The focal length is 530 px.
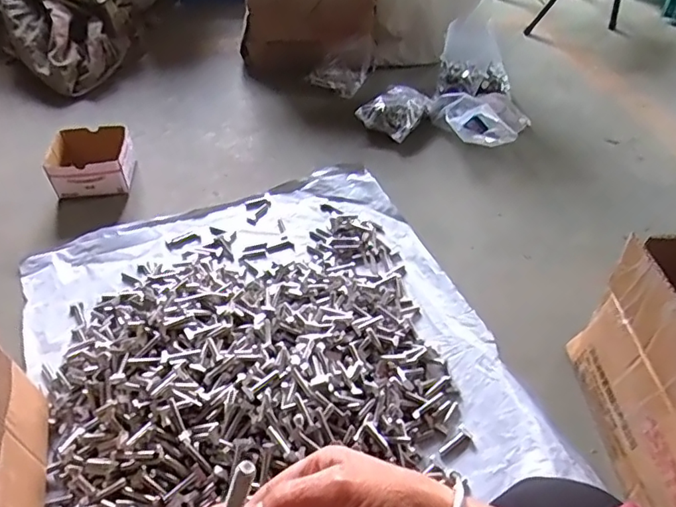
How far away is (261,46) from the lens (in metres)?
1.464

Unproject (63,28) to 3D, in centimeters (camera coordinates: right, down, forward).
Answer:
(-74.6, -61.2, 144.1)

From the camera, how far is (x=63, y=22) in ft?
4.743

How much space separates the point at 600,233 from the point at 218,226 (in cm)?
72.4

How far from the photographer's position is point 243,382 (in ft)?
2.379

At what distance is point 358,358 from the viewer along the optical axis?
0.774 meters

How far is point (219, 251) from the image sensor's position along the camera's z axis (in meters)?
1.011

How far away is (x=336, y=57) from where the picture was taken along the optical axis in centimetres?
143.9

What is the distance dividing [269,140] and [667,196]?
89.8 cm

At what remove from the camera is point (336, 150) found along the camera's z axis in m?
1.243

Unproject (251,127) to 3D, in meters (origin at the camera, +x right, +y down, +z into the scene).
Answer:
(-0.222, -0.323, 1.354)

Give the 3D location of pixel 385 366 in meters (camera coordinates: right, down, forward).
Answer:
(0.070, 0.168, 0.788)

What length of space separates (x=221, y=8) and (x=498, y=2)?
94.4cm

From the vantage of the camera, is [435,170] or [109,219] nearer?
[109,219]

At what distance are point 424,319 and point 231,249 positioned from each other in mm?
392

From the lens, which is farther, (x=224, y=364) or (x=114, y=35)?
(x=114, y=35)

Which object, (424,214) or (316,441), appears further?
(424,214)

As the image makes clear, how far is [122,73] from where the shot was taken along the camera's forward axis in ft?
5.110

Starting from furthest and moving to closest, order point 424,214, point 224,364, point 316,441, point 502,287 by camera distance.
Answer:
point 424,214, point 502,287, point 224,364, point 316,441

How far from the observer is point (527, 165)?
125.8 cm

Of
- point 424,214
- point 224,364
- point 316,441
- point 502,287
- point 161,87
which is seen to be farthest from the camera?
point 161,87

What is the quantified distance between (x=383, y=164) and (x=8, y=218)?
2.612 feet

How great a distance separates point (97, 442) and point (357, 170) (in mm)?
747
